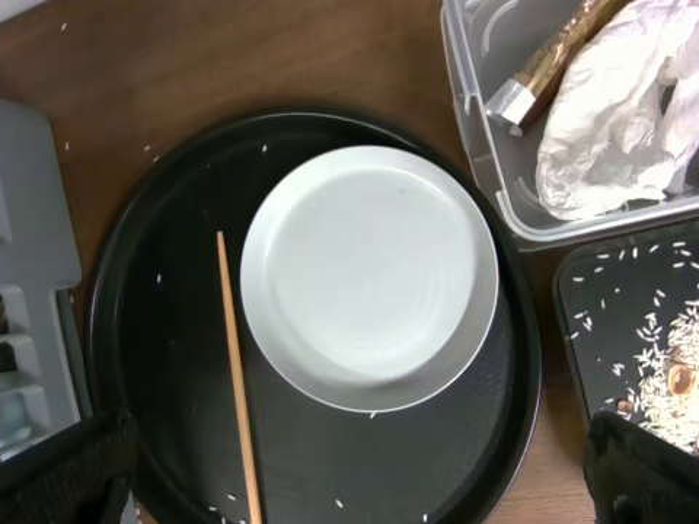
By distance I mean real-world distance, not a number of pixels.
- how far between point x=324, y=444 and point x=275, y=152
- 23.0 centimetres
- Using depth, how far is point x=29, y=29 from point x=91, y=122?
- 11.8 centimetres
- Please report the distance between the lens and point x=29, y=29.
- 44.5 centimetres
- Give the 3D distance separating point x=77, y=377 and point x=255, y=73.
- 29.1 centimetres
